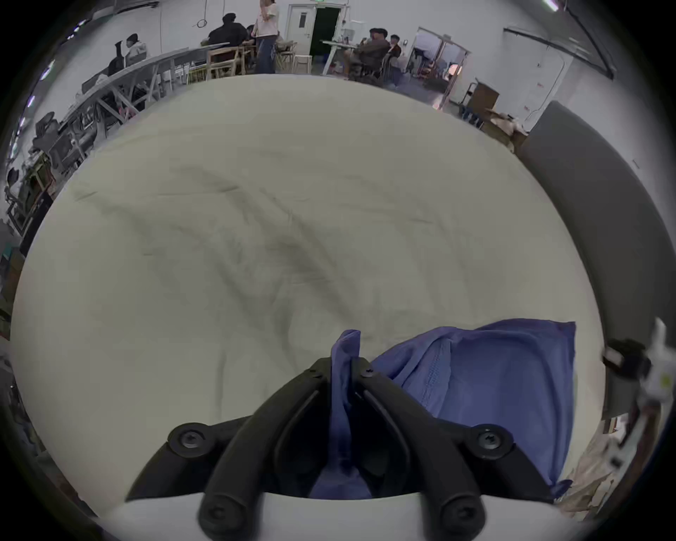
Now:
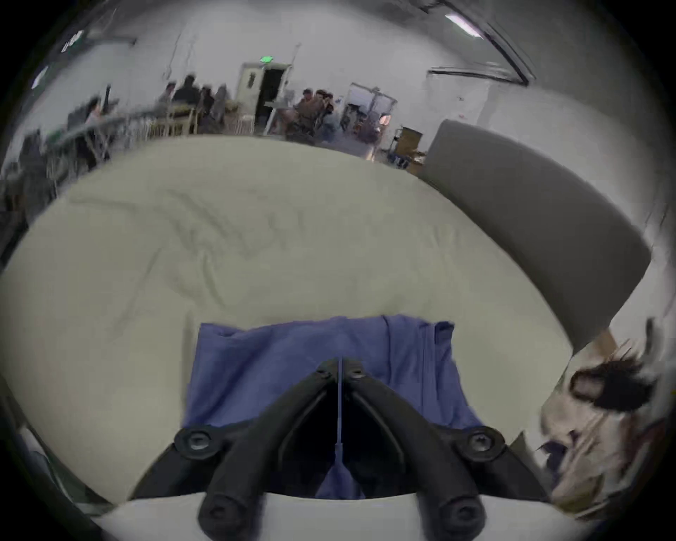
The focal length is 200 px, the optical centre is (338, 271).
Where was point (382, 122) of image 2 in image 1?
[452, 71]
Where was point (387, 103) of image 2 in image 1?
[457, 52]
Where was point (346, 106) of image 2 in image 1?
[412, 50]
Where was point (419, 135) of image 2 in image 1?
[496, 95]
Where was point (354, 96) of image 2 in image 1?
[420, 41]
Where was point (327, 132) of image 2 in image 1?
[394, 76]
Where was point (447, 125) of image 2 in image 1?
[556, 110]
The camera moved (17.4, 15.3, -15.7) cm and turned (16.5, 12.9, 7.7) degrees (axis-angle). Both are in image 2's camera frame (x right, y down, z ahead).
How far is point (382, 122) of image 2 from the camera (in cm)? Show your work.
Same point in image 1: (452, 71)
Lens distortion: too large to triangulate
Depth ≈ 563.0 cm
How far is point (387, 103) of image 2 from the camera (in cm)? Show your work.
Same point in image 1: (457, 52)
Lens distortion: too large to triangulate
Depth ≈ 513.1 cm
